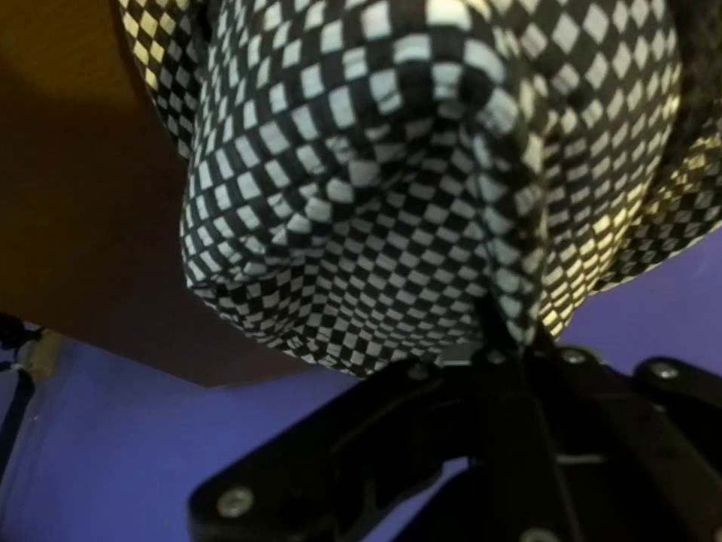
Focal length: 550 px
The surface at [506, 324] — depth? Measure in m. Estimated at 0.13 m.
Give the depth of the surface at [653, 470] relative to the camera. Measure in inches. 3 in or so.
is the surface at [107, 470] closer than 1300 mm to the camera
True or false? true
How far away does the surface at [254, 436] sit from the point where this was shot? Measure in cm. Depth: 57 cm.
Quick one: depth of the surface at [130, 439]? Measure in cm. Approximately 64 cm.
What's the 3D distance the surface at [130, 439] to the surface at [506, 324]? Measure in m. About 0.62 m.
